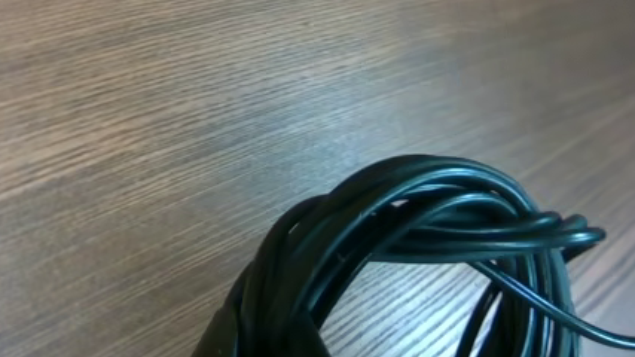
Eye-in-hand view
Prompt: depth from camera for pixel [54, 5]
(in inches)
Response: The depth of pixel [54, 5] is 8.4 inches.

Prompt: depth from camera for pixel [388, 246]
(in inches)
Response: The depth of pixel [388, 246] is 4.2 inches.

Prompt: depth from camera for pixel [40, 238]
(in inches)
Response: The depth of pixel [40, 238] is 7.9 inches.

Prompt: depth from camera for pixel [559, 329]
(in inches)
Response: The depth of pixel [559, 329] is 5.0 inches.

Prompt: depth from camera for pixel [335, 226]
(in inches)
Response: The depth of pixel [335, 226] is 3.8 inches.

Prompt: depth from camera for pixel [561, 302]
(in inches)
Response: The depth of pixel [561, 302] is 5.0 inches.

